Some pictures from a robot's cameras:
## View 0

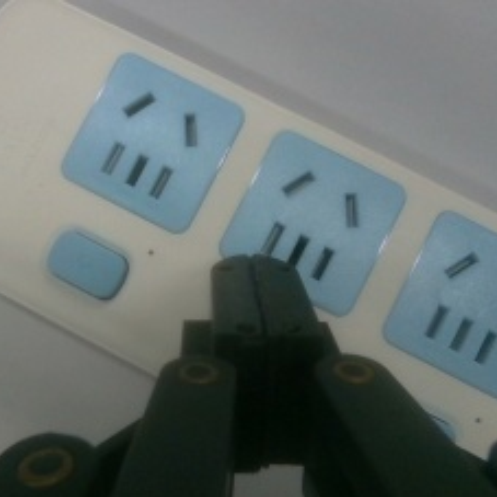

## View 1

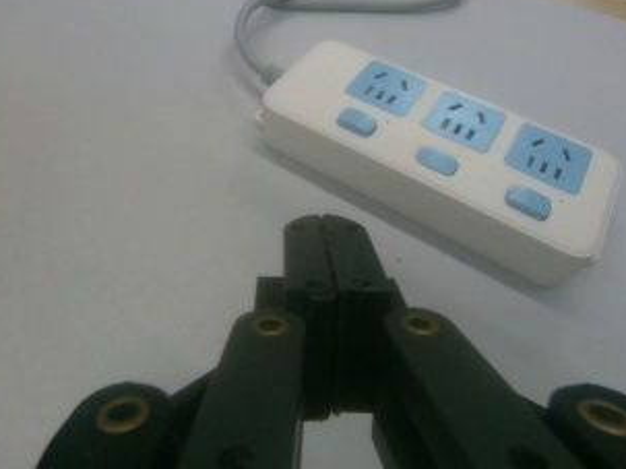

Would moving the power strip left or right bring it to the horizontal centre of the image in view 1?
left
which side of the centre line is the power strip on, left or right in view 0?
left
